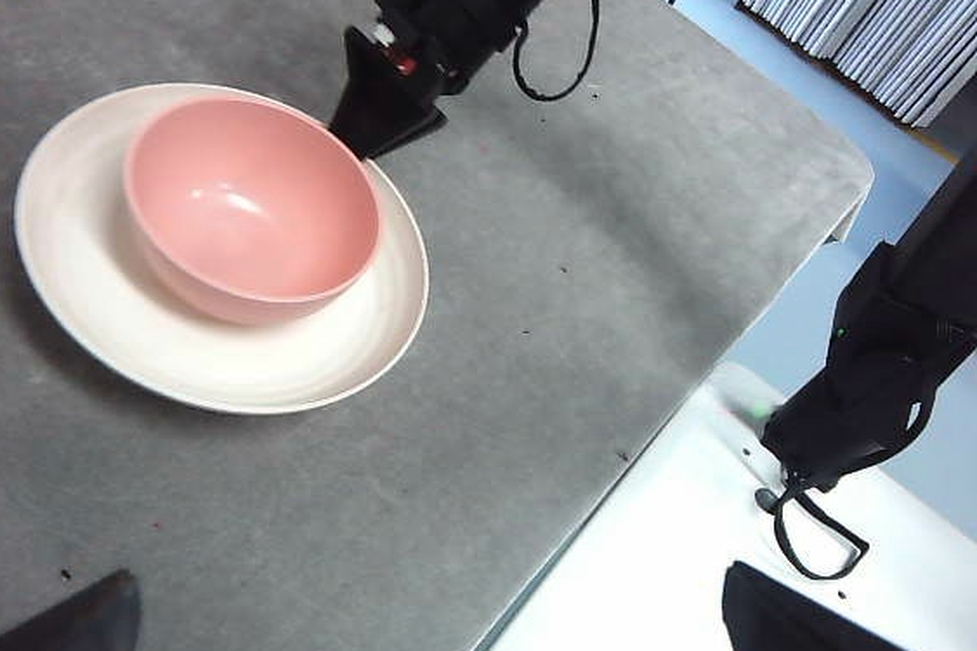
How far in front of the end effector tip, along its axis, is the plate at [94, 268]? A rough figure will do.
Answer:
Approx. 31 cm.
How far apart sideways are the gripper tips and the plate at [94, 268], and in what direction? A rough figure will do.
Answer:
Left 18 cm.
